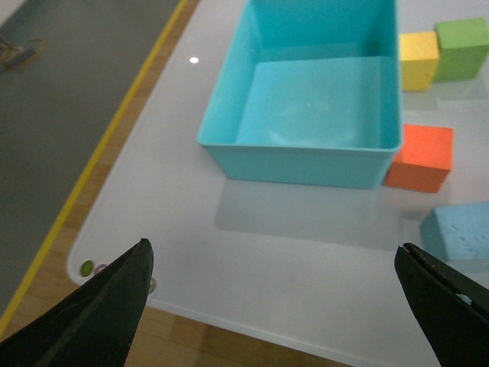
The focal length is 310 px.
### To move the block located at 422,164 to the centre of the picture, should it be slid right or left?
Left.

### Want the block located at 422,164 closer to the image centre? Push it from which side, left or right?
Right.

